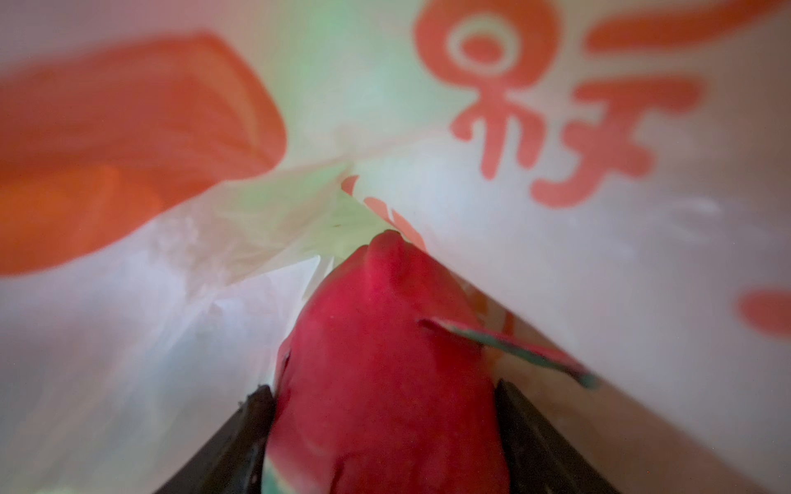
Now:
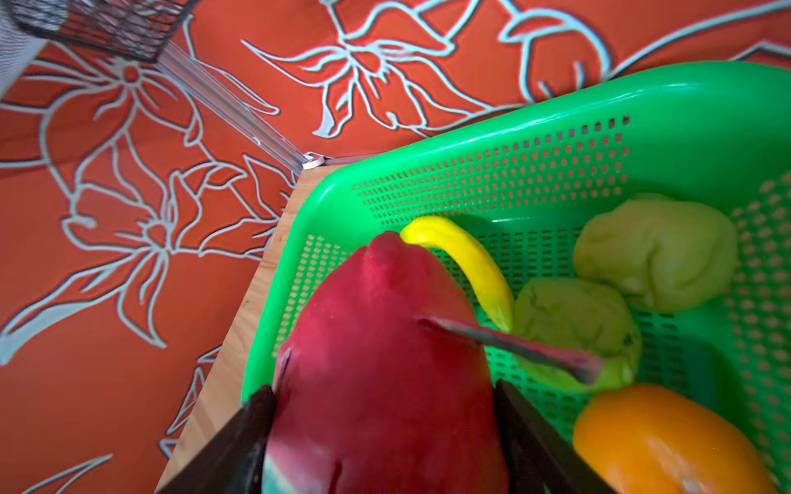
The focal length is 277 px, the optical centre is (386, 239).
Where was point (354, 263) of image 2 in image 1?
moved
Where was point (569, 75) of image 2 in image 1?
out of view
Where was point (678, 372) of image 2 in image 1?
out of view
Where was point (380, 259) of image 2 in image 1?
moved
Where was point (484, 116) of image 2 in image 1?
out of view
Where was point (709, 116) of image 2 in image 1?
out of view
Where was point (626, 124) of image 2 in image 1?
out of view
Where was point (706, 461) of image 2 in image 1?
out of view
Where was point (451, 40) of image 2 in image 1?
out of view
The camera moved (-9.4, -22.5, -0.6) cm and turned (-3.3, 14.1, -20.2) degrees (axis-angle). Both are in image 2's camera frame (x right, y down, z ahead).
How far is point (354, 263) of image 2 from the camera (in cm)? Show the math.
Match in image 1: it moved, so can't triangulate
Estimated depth: about 9.9 cm
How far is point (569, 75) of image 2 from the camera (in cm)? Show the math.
Match in image 1: out of view, so can't triangulate
Estimated depth: about 25.4 cm
